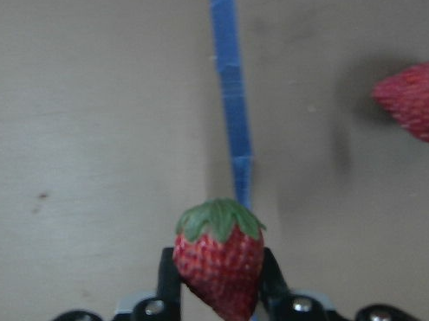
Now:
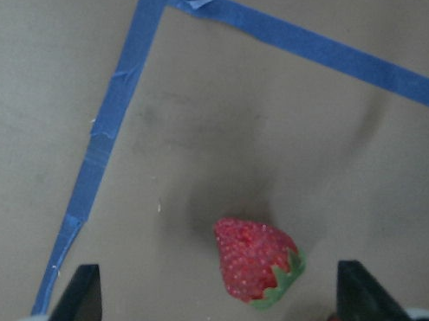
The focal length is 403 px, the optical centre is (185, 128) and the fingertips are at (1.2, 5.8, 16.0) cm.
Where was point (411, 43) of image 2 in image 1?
out of view
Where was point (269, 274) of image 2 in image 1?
out of view
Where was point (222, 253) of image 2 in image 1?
[397, 109]
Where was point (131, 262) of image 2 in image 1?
[312, 174]
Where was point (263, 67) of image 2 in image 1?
out of view
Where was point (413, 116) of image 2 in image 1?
out of view
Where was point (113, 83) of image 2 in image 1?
[215, 14]
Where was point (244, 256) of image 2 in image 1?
[425, 92]
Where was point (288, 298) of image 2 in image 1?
out of view
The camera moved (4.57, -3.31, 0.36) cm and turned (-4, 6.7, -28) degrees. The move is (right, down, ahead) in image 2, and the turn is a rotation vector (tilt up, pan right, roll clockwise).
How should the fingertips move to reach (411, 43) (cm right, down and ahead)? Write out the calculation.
Match in image 1: out of view, so can't triangulate
Estimated depth ≈ 15.2 cm
Right of the camera = (x − centre x) × depth ÷ focal length = (411 − 185) × 15.2 ÷ 403 = 8.5 cm
Down from the camera = (y − centre y) × depth ÷ focal length = (43 − 128) × 15.2 ÷ 403 = -3.2 cm
Offset = (right, down, depth) − fingertips = (8.5, -3.2, 15.2) − (1.2, 5.8, 16.0) = (7.3, -9.0, -0.8) cm
Is that point where the fingertips would close? no
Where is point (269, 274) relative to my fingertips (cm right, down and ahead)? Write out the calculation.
Match in image 1: out of view, so can't triangulate
Estimated depth ≈ 14.6 cm
Right of the camera = (x − centre x) × depth ÷ focal length = (269 − 185) × 14.6 ÷ 403 = 3.0 cm
Down from the camera = (y − centre y) × depth ÷ focal length = (274 − 128) × 14.6 ÷ 403 = 5.3 cm
Offset = (right, down, depth) − fingertips = (3.0, 5.3, 14.6) − (1.2, 5.8, 16.0) = (1.8, -0.5, -1.4) cm
Is that point where the fingertips would close? yes
